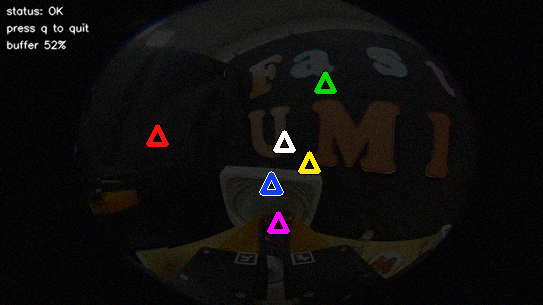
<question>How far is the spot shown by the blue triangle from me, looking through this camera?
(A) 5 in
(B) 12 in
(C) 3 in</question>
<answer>(B) 12 in</answer>
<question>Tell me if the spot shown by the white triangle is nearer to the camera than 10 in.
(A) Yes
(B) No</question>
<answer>(B) No</answer>
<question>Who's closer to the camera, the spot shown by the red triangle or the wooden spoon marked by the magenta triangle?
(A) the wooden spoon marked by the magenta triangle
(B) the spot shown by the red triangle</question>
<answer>(A) the wooden spoon marked by the magenta triangle</answer>
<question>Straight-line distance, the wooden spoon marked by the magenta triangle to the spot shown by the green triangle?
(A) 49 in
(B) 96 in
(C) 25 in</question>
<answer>(C) 25 in</answer>
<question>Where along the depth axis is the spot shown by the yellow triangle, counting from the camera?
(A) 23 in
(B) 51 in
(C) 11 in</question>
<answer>(A) 23 in</answer>
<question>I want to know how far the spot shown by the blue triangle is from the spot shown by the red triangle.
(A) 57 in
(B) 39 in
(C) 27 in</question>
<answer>(C) 27 in</answer>
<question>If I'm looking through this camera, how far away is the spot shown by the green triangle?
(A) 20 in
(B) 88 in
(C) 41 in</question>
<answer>(A) 20 in</answer>
